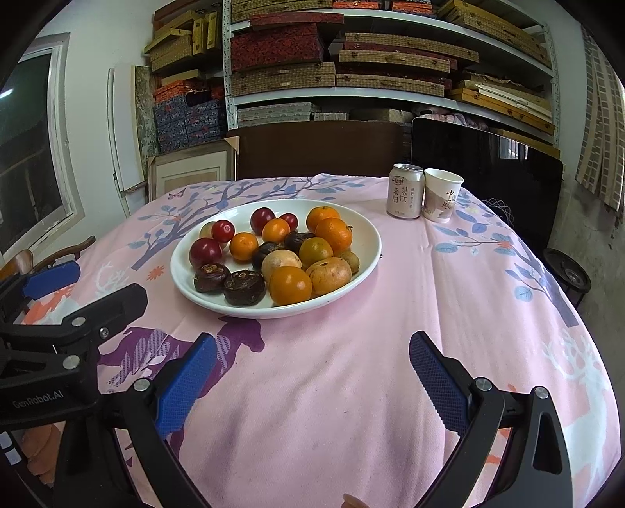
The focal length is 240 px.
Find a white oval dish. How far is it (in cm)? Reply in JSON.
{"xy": [367, 242], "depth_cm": 29.1}
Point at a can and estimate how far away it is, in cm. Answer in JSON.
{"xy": [406, 179], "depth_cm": 35.8}
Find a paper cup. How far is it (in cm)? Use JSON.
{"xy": [441, 184], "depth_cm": 33.8}
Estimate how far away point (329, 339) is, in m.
0.203
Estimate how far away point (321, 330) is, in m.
0.211
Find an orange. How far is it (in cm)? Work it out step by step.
Pixel: (289, 284)
Edges: (268, 287), (311, 282)
Size in the image = √((311 - 268)² + (287 - 282)²) = 43 px
Physical size ≈ 3.7 cm
Depth = focal length · physical size / size in the image = 240 · 3.7 / 43 = 20.7 cm
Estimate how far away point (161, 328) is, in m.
0.211
